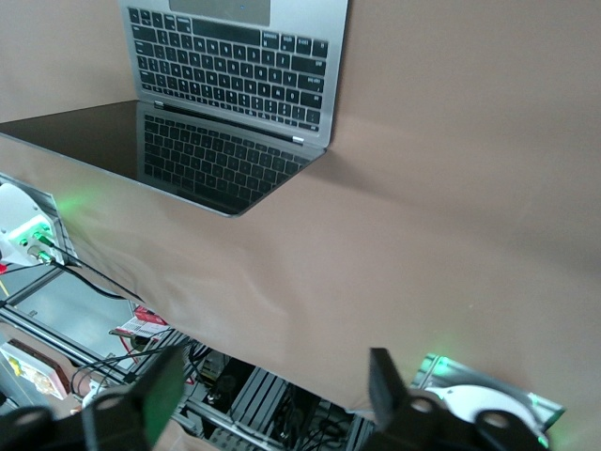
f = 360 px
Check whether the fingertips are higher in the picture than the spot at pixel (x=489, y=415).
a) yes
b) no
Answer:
a)
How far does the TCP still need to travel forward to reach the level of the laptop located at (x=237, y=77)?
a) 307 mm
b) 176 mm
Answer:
a)
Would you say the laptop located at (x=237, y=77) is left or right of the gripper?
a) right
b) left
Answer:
b)
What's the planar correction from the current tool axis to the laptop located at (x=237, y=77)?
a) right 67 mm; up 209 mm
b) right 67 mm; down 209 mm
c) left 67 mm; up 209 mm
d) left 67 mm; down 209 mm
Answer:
c)
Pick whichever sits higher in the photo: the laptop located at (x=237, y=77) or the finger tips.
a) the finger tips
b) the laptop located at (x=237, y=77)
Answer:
b)
